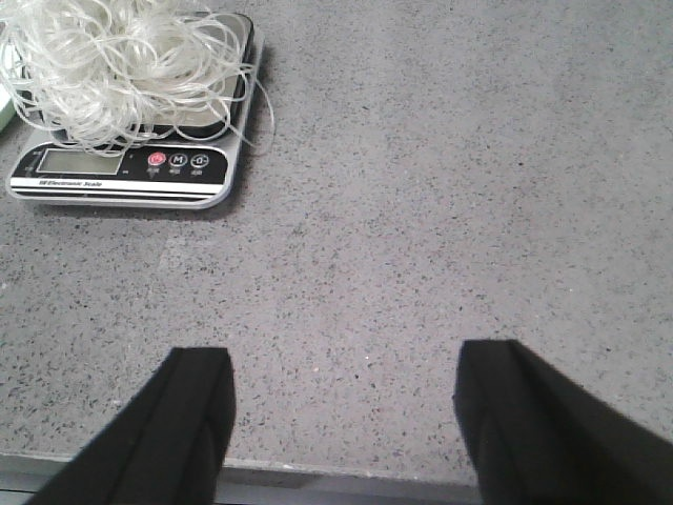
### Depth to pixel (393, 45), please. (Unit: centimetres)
approximately 46.8 centimetres

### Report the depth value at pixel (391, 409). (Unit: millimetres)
approximately 271 millimetres

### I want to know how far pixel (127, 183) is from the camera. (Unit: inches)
approximately 13.3 inches

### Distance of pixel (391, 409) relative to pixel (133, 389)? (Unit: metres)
approximately 0.138 metres

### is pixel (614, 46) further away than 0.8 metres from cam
no

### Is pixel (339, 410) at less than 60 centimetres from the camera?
yes

